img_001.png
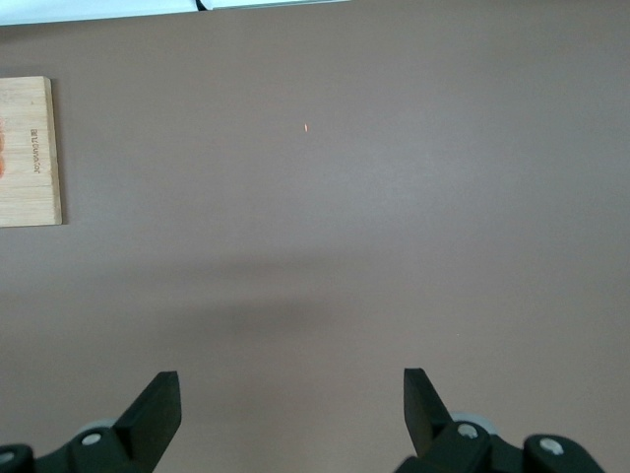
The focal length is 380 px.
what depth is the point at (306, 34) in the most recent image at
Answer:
Around 0.597 m.
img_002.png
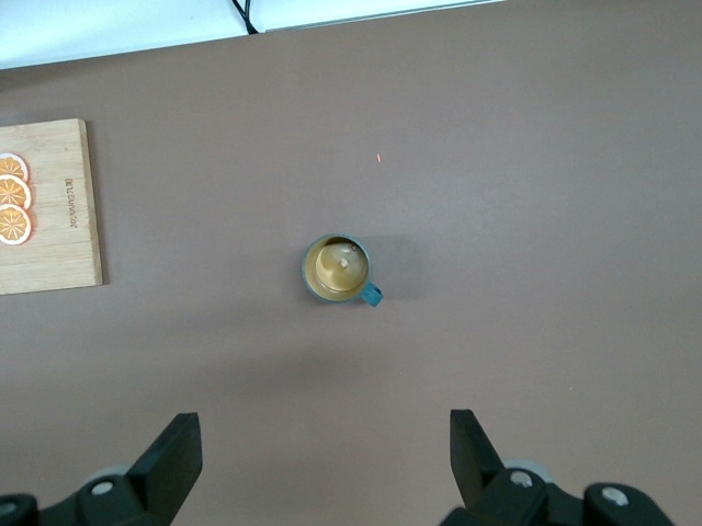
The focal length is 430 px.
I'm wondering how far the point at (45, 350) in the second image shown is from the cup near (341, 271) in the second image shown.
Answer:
Looks like 0.455 m.
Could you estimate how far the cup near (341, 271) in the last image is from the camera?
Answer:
0.591 m or so.
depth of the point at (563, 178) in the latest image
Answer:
Close to 0.572 m.
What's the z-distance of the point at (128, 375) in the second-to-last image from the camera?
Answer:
The camera is 0.644 m from the point at (128, 375) in the second-to-last image.
